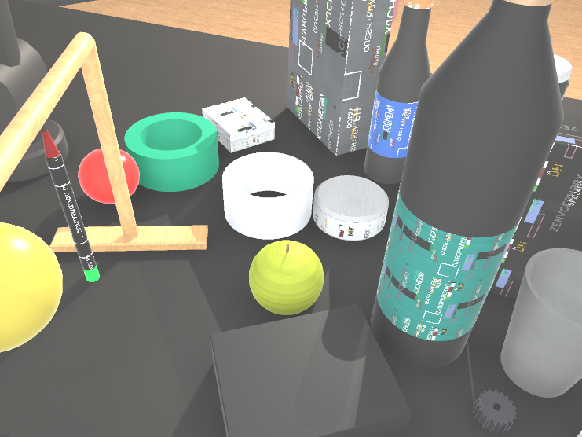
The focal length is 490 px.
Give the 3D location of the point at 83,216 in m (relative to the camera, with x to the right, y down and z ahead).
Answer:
(-0.237, -0.002, 0.565)

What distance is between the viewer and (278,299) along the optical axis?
1.410 ft

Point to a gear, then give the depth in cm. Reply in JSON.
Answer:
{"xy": [494, 411], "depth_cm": 38.4}

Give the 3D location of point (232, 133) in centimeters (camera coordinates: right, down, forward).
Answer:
(-7.8, -11.4, 65.9)

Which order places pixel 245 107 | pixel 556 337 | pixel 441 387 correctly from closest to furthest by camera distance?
pixel 556 337 → pixel 441 387 → pixel 245 107

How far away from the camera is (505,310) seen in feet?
1.573

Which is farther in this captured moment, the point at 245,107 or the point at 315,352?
the point at 245,107

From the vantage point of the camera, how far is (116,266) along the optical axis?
507 millimetres

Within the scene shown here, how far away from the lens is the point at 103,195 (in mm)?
552

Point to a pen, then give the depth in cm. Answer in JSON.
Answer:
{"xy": [69, 207], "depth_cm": 35.2}

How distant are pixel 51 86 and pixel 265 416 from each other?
0.869 feet

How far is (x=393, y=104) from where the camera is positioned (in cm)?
56.4

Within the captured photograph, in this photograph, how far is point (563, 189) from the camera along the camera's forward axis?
1.319 feet

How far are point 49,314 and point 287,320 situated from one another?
0.203 m

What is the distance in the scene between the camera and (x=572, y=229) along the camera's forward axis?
16.57 inches

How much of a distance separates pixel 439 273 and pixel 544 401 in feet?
0.531

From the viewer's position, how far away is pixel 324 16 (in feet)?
1.992

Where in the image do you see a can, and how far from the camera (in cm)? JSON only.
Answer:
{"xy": [350, 207], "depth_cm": 53.7}

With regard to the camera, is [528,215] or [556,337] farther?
[528,215]

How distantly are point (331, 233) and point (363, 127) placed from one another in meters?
0.196
